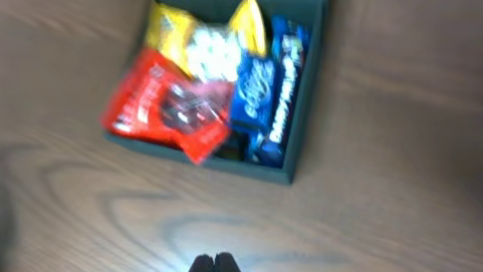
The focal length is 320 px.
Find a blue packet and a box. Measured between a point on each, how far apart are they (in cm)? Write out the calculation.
Blue packet: at (253, 99), depth ≈ 30.6 cm
Box: at (297, 1), depth ≈ 32.8 cm
Offset across the image ≈ 11.5 cm
Depth offset = 32.8 - 30.6 = 2.2 cm
Total distance = √(offset across the image² + depth offset²) = √(11.5² + 2.2²) = 11.7 cm
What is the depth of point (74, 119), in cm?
46.4
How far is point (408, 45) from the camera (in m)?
0.357
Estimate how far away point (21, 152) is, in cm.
47.7
